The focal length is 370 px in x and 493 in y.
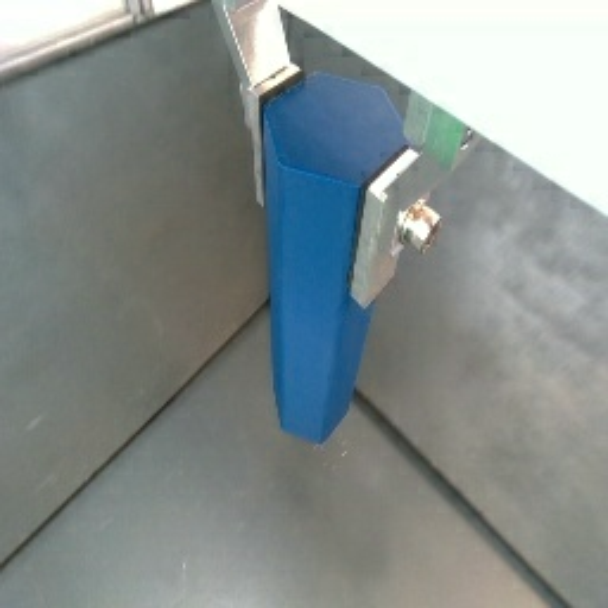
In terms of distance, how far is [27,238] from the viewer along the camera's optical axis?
0.851 feet

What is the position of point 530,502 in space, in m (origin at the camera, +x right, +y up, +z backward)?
(0.173, -0.109, -0.273)

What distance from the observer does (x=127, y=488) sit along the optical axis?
292 millimetres

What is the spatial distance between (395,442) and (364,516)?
0.057 m

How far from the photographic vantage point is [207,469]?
30.2 centimetres

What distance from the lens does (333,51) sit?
1.266 ft

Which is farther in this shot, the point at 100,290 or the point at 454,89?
the point at 100,290

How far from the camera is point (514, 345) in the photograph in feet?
0.924

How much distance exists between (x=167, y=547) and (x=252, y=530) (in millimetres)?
63

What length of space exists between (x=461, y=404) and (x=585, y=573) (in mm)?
113

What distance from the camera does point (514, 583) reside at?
0.905 ft

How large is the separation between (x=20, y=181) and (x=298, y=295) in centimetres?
22.7

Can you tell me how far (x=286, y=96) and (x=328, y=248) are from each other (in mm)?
44

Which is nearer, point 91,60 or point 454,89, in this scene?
point 454,89

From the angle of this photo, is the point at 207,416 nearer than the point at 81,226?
No

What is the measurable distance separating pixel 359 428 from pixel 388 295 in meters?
0.091

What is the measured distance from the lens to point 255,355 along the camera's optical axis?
356mm

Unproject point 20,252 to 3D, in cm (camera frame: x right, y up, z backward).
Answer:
(-19.3, 2.8, -25.7)

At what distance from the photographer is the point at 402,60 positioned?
84mm

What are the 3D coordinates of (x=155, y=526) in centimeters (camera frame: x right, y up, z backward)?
(-10.7, -12.5, -28.0)

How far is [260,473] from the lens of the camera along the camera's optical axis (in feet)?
0.995
